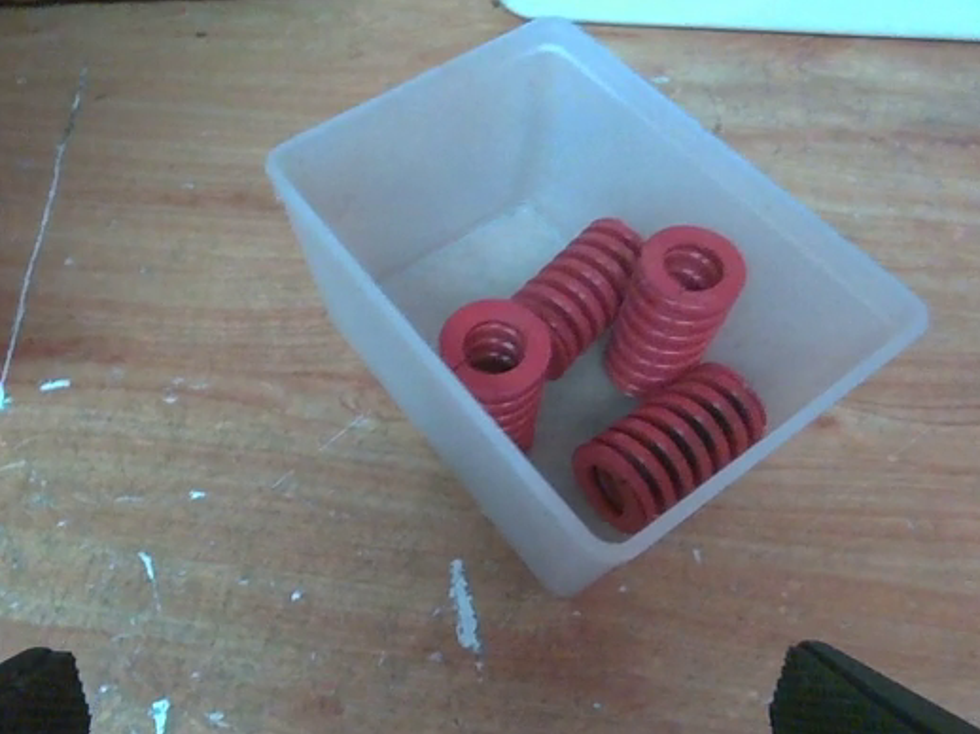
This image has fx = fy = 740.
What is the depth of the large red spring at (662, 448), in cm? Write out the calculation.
Real span ≈ 5.6 cm
Edge pixels: (592, 502), (747, 384)
Apparent span = √((747 - 592)² + (502 - 384)²) = 195 px
Depth = focal length × real span / apparent span = 740 × 5.6 / 195 = 21.3 cm
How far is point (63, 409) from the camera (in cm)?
24.8
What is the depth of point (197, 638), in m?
0.214
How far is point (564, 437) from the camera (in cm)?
23.9
